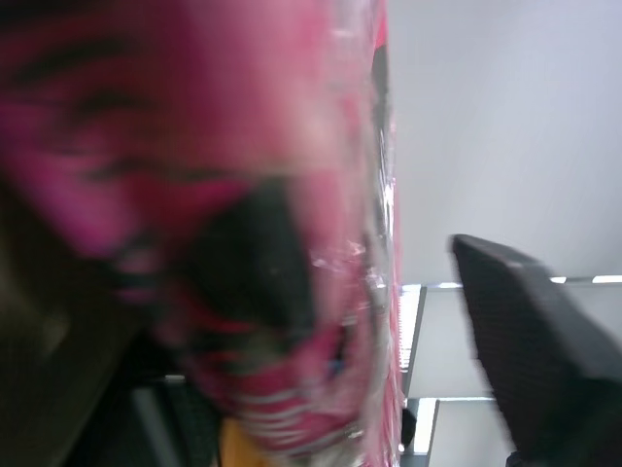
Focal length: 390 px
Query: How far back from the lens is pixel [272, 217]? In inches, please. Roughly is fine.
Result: roughly 2 inches
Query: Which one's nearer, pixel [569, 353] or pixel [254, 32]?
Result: pixel [254, 32]
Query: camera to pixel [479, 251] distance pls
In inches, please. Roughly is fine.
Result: roughly 3 inches
